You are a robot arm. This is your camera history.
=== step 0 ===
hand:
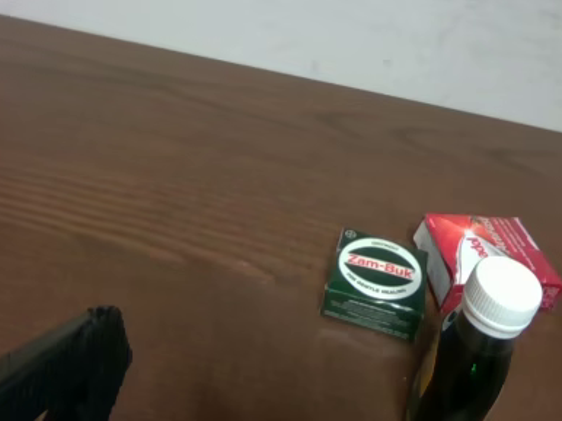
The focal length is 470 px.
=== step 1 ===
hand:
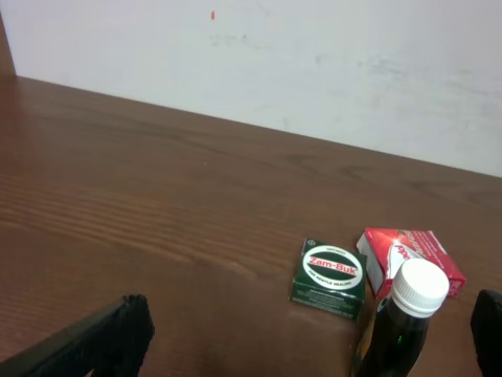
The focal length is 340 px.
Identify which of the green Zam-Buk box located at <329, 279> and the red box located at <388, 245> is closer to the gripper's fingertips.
green Zam-Buk box
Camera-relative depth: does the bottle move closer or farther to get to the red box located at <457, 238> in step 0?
farther
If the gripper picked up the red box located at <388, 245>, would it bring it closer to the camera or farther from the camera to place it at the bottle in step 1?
closer
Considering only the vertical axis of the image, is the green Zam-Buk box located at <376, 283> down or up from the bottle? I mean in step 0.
up
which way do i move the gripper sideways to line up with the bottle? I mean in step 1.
right
